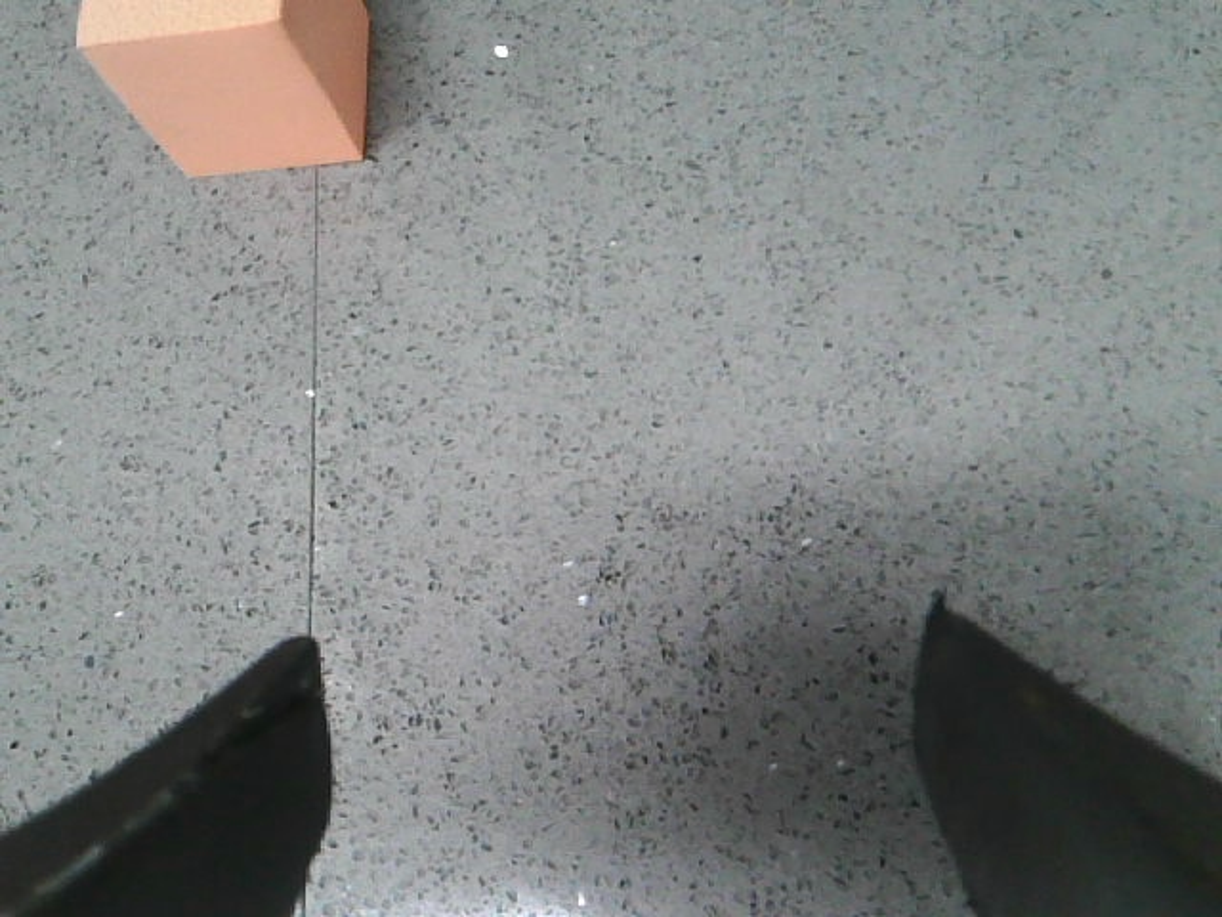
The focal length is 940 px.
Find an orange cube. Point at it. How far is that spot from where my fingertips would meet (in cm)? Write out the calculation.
Where the fingertips would meet: pixel (629, 694), depth ≈ 11.7 cm
Orange cube: pixel (235, 77), depth ≈ 27.3 cm
Forward = object depth - fingertip depth = 27.3 - 11.7 = 15.6 cm
Right of the fingertips ≈ -10.9 cm
Down from the fingertips ≈ -13.5 cm
Distance = √(forward² + right² + down²) = √(15.6² + (-10.9)² + (-13.5)²) = 23.3 cm
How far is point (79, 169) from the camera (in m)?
0.32
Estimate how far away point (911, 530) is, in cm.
25.6
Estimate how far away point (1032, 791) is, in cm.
8.8
